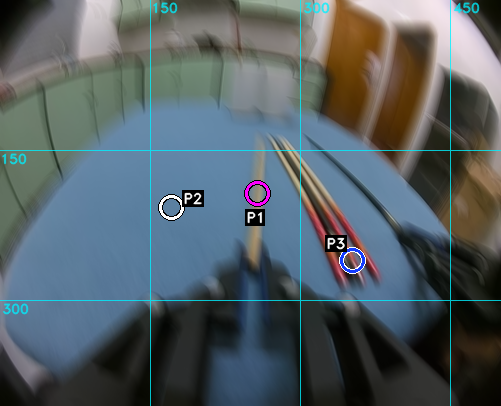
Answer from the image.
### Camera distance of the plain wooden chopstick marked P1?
around 6.9 inches

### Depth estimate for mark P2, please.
around 6.1 inches

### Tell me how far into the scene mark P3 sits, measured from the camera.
around 5.1 inches

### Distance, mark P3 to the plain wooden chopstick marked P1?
around 4.0 inches

